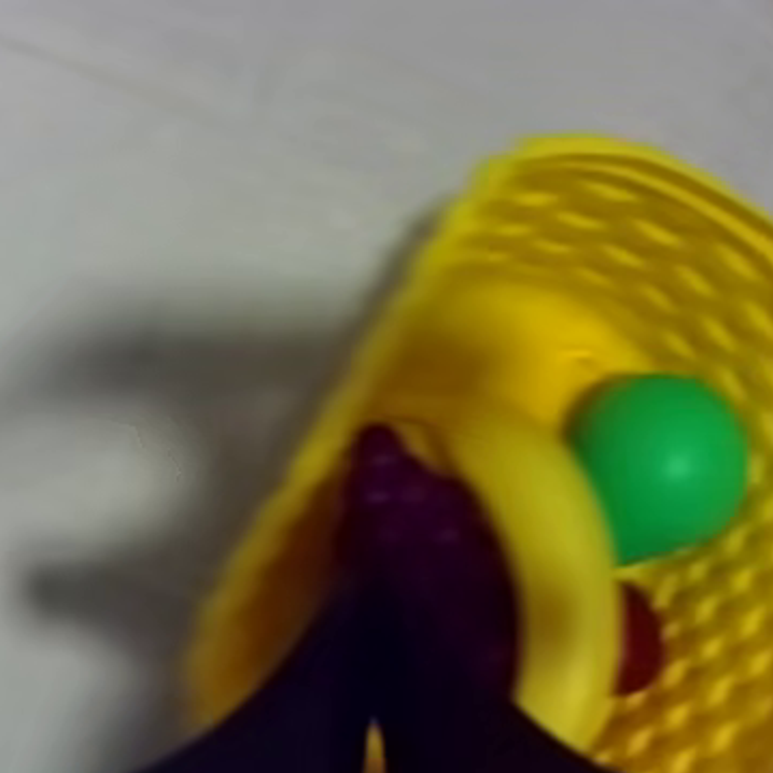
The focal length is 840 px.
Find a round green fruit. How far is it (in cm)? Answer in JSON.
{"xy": [659, 459], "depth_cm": 25.7}
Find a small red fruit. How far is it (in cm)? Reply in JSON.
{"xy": [642, 640], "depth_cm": 26.9}
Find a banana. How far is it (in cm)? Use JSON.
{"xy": [550, 550], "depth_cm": 23.9}
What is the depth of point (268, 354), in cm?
28.3
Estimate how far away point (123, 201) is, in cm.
27.3
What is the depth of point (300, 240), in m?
0.289
